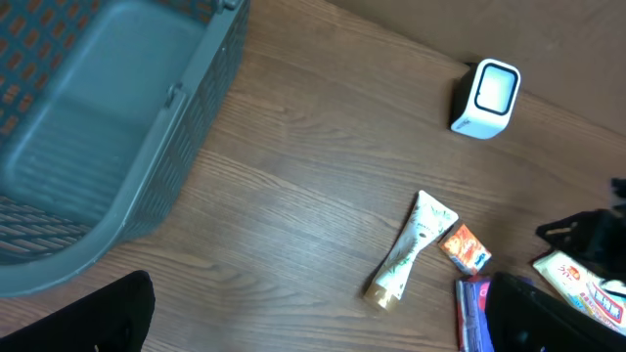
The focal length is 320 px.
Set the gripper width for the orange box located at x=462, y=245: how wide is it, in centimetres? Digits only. 8
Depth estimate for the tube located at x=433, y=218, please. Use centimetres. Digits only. 53
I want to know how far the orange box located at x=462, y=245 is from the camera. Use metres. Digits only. 0.54
